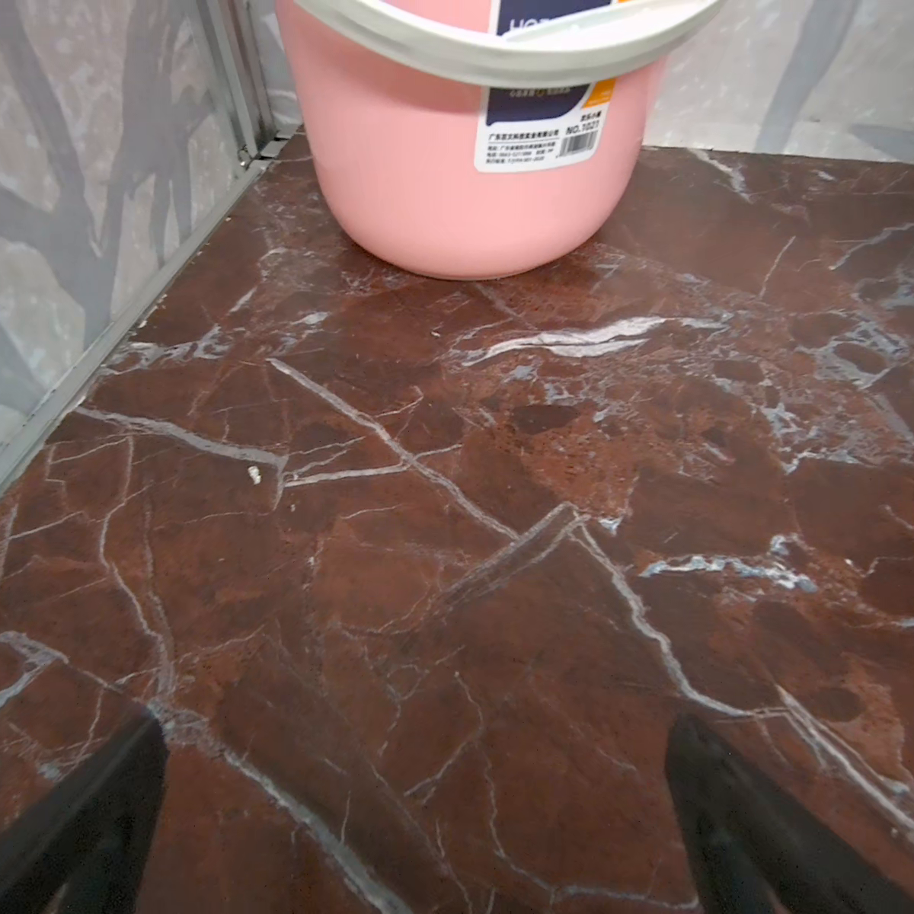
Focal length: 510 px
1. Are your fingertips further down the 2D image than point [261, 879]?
no
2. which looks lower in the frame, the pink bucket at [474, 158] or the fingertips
the fingertips
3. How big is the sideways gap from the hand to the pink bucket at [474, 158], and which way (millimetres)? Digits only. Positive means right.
+25
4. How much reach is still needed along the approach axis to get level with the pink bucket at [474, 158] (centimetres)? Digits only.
16.7
